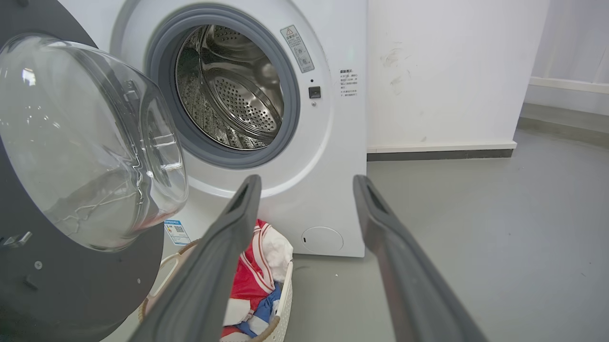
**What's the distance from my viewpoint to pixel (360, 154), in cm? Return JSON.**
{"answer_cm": 48.3}

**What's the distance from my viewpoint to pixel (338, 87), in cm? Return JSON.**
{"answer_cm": 42.2}

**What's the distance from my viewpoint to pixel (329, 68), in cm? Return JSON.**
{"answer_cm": 40.9}

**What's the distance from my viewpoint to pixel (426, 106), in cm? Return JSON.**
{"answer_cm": 97.7}

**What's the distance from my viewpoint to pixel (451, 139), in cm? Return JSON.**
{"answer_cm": 102.6}

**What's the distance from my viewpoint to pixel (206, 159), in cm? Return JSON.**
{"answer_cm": 58.5}

